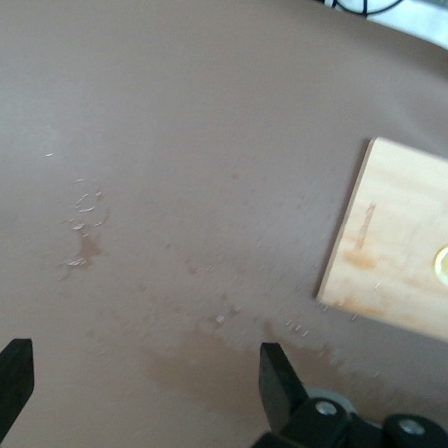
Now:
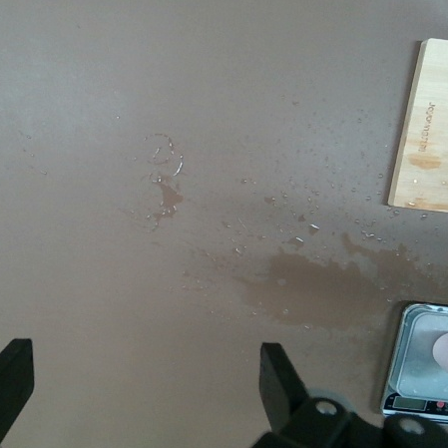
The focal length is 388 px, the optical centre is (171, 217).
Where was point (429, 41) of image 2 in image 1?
[377, 140]
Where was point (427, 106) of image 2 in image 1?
[368, 204]
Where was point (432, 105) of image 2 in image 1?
[373, 204]
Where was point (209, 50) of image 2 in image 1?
[155, 106]
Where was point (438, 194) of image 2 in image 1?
[370, 298]
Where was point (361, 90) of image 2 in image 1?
[305, 176]
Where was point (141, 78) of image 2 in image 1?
[80, 120]
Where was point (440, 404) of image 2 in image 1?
out of view
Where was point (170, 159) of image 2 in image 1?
[94, 208]
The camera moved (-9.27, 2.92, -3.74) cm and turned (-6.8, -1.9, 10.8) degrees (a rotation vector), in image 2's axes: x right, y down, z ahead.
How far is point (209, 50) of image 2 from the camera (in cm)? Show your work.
Same point in image 1: (155, 106)
Lens distortion: small
Without the rotation = (155, 106) rotated by (6.8, 1.9, -10.8) degrees = (142, 59)
Disparity in x = 142 - 209 = -67 px
Pixels from centre = 142 - 171 = -29 px
Depth = (focal length * move right - pixels from centre * move ahead) / disparity = (388 * (-9.27) - (-29) * (-3.74)) / (-67) = (-3596.76 - 108.46) / (-67) = -3705.22 / (-67) = 55.3 cm
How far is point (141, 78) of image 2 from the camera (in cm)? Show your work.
Same point in image 1: (80, 120)
Lens distortion: small
Without the rotation = (80, 120) rotated by (6.8, 1.9, -10.8) degrees = (69, 89)
Disparity in x = 69 - 141 = -72 px
Pixels from centre = 69 - 171 = -102 px
Depth = (focal length * move right - pixels from centre * move ahead) / disparity = (388 * (-9.27) - (-102) * (-3.74)) / (-72) = (-3596.76 - 381.48) / (-72) = -3978.24 / (-72) = 55.3 cm
